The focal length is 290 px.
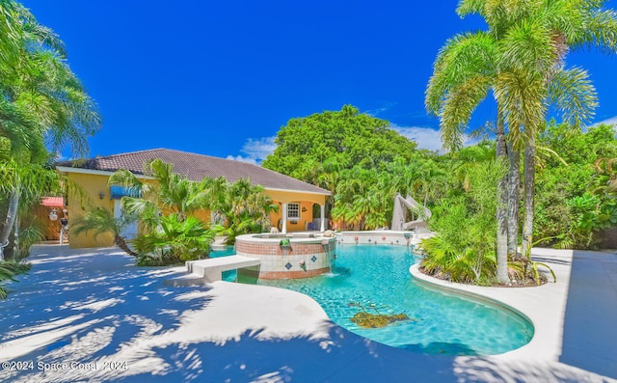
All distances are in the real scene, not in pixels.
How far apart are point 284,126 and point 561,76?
1512 inches

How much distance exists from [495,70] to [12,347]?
12.2 m

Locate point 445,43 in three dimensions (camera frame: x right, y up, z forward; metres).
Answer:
(4.48, 4.81, 9.59)

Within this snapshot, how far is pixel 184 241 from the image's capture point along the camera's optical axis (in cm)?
1167

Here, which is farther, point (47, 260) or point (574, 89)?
point (47, 260)

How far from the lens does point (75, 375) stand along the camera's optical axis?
3.71 m

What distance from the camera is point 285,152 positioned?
43031mm

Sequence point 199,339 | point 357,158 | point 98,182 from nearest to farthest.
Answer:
1. point 199,339
2. point 98,182
3. point 357,158

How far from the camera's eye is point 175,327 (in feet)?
17.3

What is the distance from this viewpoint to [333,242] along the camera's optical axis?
13453mm

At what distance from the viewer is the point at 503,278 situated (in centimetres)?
854

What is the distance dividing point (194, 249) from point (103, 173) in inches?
364

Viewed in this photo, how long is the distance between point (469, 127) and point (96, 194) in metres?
19.3

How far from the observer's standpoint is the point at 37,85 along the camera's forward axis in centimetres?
880

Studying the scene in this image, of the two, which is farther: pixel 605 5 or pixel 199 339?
pixel 605 5

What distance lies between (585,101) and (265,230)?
17508 millimetres

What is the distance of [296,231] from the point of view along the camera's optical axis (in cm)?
3080

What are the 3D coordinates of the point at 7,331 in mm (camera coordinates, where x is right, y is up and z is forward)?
(-5199, -2413, 5074)

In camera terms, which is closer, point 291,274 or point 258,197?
point 291,274

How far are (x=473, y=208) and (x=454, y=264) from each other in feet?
9.70

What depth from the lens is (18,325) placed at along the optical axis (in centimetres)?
533

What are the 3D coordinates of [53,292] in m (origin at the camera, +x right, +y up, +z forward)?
(-6.51, -2.59, 7.51)

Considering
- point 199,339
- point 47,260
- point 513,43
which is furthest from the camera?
point 47,260
